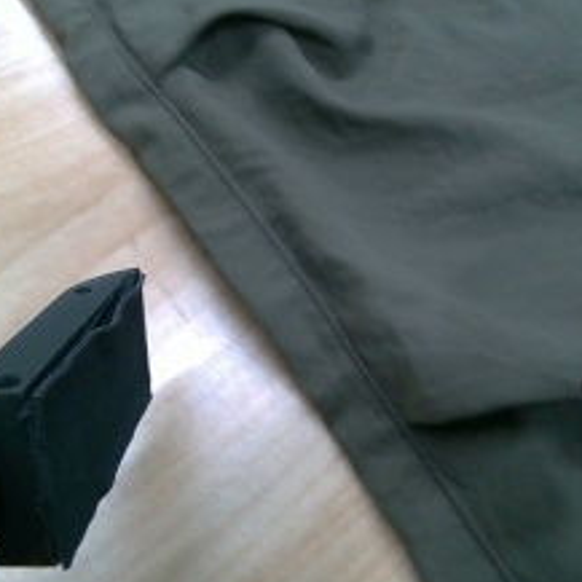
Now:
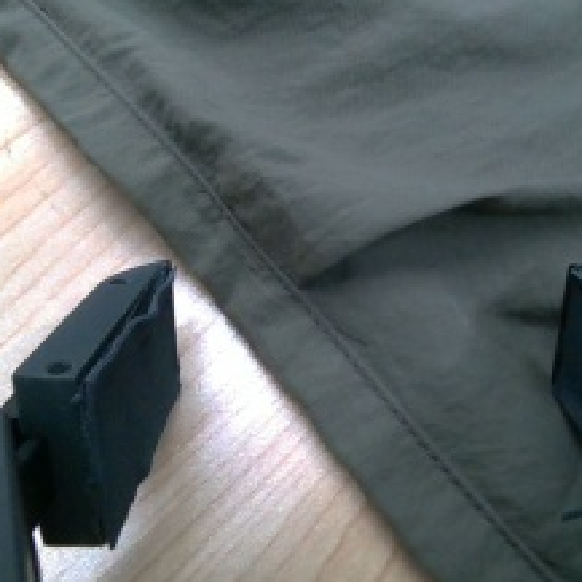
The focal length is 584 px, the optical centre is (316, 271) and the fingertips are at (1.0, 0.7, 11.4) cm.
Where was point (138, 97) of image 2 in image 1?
[268, 217]
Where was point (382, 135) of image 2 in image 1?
[482, 266]
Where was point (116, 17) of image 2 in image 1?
[251, 130]
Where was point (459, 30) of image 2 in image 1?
[562, 172]
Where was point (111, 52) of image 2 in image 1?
[246, 168]
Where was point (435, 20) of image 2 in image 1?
[541, 161]
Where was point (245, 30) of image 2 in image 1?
[361, 148]
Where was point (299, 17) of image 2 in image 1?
[414, 142]
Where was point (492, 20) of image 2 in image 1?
out of view
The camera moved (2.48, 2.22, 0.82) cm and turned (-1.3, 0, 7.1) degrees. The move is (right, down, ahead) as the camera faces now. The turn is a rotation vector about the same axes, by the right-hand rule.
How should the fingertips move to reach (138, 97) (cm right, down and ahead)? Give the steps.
Same point in image 1: (268, 217)
Lens distortion: small
Without the rotation = (268, 217) rotated by (1.3, 0, -7.1) degrees = (261, 210)
Disparity in x = 261 - 138 = 123 px
Pixels from centre = 261 - 316 = -55 px
Depth = (focal length * move right - pixels from centre * move ahead) / disparity = (584 * 2.48 - (-55) * 0.82) / 123 = (1448.32 - (-45.1)) / 123 = 1493.42 / 123 = 12.1 cm
Right of the camera = (x - centre x) * depth / focal length = (138 - 316) * 12.1 / 584 = -3.7 cm
Down from the camera = (y - centre y) * depth / focal length = (97 - 271) * 12.1 / 584 = -3.6 cm
From the fingertips = (right, down, depth) - fingertips = (-3.7, -3.6, 12.1) - (1.0, 0.7, 11.4) = (-4.7, -4.3, 0.7) cm
Between the fingers? no
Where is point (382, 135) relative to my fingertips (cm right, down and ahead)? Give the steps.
Same point in image 1: (482, 266)
Lens distortion: small
Without the rotation = (482, 266) rotated by (1.3, 0, -7.1) degrees = (479, 232)
Disparity in x = 479 - 382 = 97 px
Pixels from centre = 479 - 316 = 163 px
Depth = (focal length * move right - pixels from centre * move ahead) / disparity = (584 * 2.48 - 163 * 0.82) / 97 = (1448.32 - 133.66) / 97 = 1314.66 / 97 = 13.6 cm
Right of the camera = (x - centre x) * depth / focal length = (382 - 316) * 13.6 / 584 = 1.5 cm
Down from the camera = (y - centre y) * depth / focal length = (135 - 271) * 13.6 / 584 = -3.2 cm
From the fingertips = (right, down, depth) - fingertips = (1.5, -3.2, 13.6) - (1.0, 0.7, 11.4) = (0.5, -3.9, 2.2) cm
Between the fingers? no
